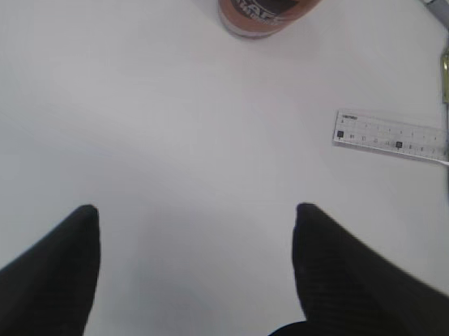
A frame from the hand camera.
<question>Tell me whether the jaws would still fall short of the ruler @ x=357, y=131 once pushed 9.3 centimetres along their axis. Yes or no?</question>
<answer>Yes</answer>
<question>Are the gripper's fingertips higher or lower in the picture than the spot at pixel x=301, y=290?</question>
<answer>Higher</answer>
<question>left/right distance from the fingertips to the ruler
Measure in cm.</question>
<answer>Right by 13.4 centimetres</answer>
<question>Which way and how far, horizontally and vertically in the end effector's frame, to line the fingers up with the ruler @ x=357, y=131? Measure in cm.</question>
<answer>Right by 13.4 centimetres, down by 4.8 centimetres</answer>
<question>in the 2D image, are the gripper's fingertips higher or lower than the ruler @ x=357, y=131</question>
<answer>Lower</answer>
